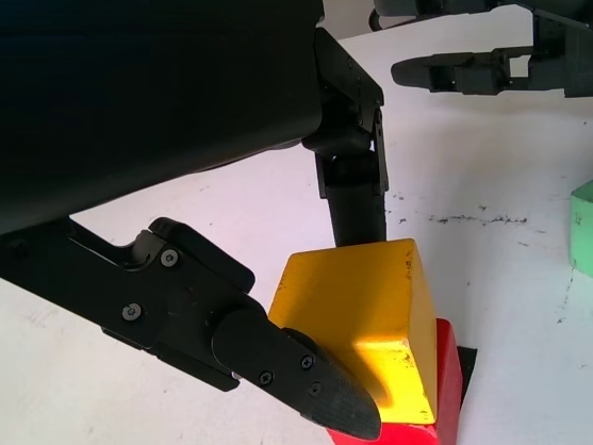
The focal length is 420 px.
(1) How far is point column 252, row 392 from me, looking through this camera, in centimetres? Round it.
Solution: 23 centimetres
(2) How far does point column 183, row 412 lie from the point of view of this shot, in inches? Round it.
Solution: 9 inches
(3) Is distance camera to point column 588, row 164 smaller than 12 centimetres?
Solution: no
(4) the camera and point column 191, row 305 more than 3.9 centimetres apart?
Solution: yes
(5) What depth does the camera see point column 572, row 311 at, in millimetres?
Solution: 191 millimetres
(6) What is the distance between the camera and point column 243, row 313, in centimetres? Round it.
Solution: 9 centimetres
